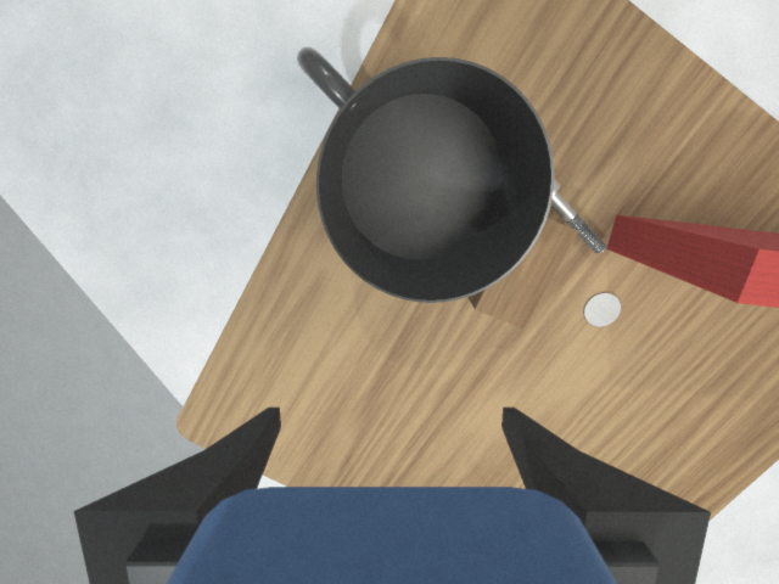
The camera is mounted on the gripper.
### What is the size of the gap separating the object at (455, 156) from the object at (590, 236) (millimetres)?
19 millimetres

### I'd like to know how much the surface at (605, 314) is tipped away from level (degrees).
0°

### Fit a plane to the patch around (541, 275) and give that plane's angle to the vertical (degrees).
90°

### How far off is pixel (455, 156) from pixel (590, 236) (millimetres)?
95 millimetres

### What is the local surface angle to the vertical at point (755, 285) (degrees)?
90°

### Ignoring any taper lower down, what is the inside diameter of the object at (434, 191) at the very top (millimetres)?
95 millimetres

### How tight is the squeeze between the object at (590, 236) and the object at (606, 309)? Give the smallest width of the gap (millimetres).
30 millimetres

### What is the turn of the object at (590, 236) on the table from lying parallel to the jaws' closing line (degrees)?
43°

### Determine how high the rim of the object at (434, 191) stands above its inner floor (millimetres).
74 millimetres

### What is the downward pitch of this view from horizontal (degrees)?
72°

